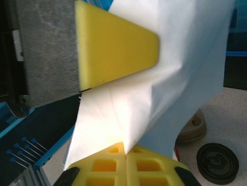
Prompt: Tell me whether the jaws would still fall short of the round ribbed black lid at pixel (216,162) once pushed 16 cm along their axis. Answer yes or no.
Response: yes

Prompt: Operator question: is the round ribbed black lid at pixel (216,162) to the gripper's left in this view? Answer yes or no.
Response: no

